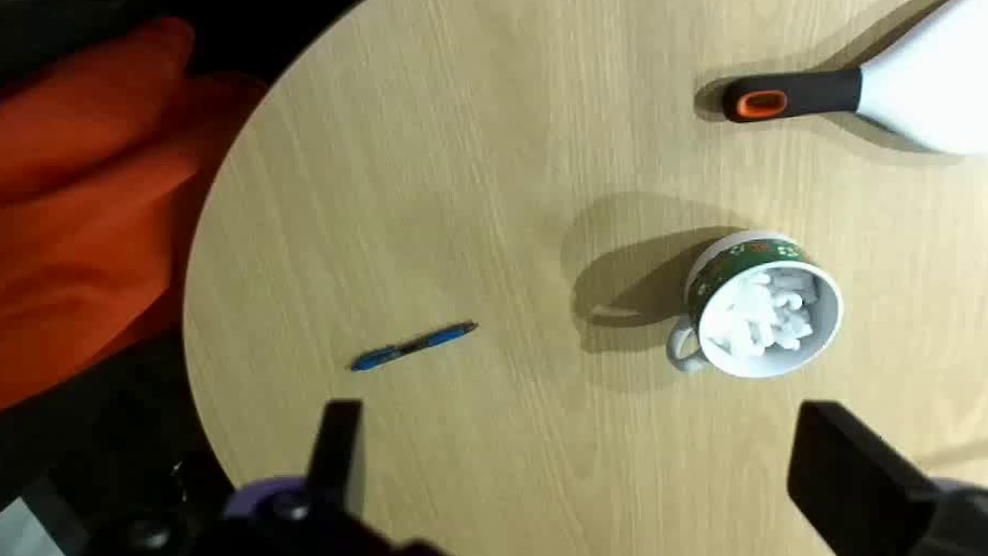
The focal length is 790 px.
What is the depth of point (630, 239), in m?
0.736
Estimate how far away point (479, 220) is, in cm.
72.7
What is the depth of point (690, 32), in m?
0.629
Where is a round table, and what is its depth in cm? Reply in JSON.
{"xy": [484, 154], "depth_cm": 69.0}
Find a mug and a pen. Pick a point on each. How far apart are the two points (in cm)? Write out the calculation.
Mug: pixel (720, 270), depth: about 68.9 cm
Pen: pixel (413, 347), depth: about 81.1 cm
Offset in the image plane: about 27.7 cm
Depth offset = 81.1 - 68.9 = 12.2 cm
Straight-line distance = sqrt(offset in the image plane^2 + depth offset^2) = sqrt(27.7^2 + 12.2^2) = 30.3 cm
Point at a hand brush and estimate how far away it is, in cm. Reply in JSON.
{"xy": [929, 77], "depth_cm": 61.5}
